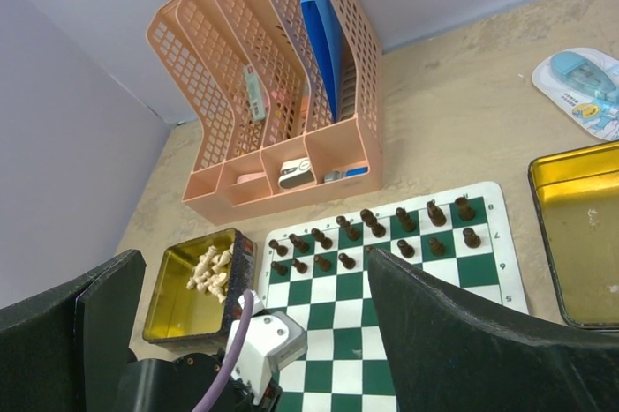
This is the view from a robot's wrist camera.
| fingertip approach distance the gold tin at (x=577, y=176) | 19cm |
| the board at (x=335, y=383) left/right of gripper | right |
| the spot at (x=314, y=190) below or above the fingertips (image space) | above |
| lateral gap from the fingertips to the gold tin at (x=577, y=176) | right by 32cm |
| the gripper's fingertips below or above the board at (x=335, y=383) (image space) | above |
